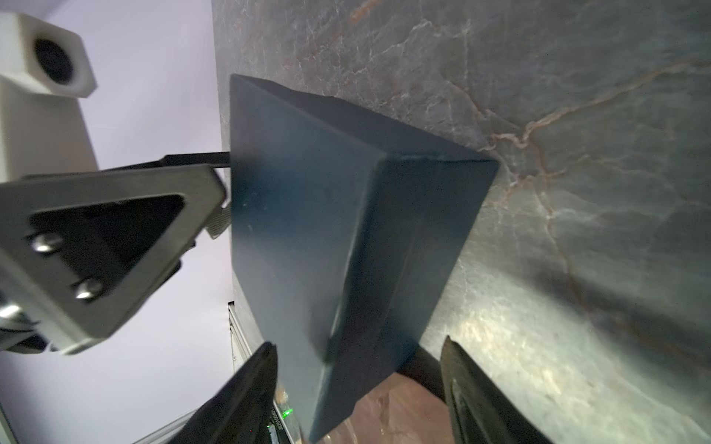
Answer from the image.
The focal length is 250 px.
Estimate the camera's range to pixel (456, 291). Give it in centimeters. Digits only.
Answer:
13.3
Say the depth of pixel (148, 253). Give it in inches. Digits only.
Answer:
4.2
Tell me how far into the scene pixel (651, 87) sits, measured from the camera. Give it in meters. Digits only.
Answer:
0.073
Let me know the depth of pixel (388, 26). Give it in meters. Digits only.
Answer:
0.144
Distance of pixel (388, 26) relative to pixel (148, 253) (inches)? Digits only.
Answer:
6.4
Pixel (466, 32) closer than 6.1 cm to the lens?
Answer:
nope
